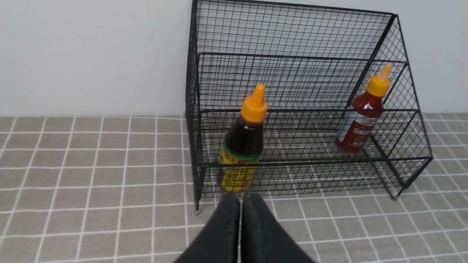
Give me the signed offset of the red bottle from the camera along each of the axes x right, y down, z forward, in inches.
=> (8.2, -1.0, 21.8)
